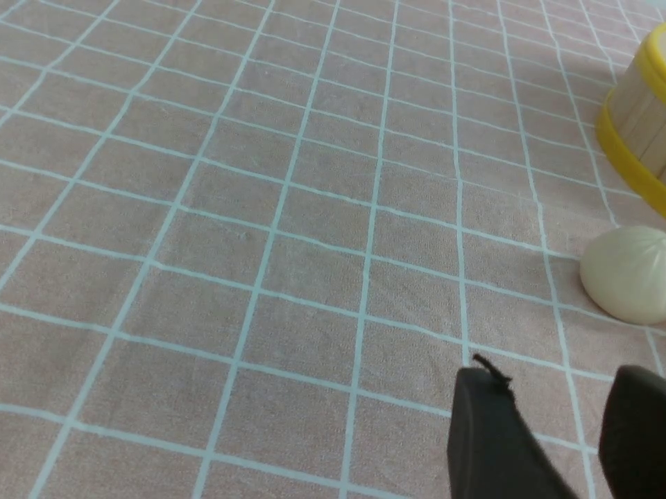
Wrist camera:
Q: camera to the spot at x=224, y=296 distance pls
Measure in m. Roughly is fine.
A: 0.27m.
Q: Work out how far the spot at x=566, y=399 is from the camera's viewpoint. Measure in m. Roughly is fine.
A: I'd estimate 0.28m.
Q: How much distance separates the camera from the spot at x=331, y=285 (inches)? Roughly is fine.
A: The depth is 12in.
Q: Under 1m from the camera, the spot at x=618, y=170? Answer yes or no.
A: yes
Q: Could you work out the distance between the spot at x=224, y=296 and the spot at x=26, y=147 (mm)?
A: Straight line: 130mm.
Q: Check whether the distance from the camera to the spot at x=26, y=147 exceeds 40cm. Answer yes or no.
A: no
